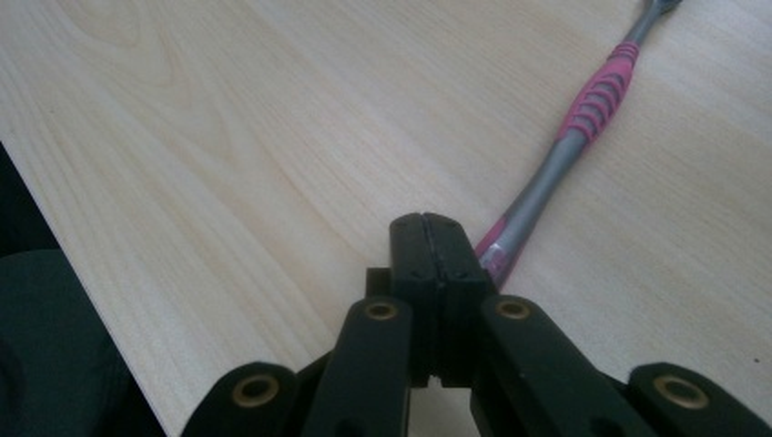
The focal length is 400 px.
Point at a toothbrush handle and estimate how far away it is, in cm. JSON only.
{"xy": [596, 104], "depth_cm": 13.2}
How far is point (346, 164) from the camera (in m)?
0.14
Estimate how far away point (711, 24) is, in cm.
15.0
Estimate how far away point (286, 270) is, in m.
0.12
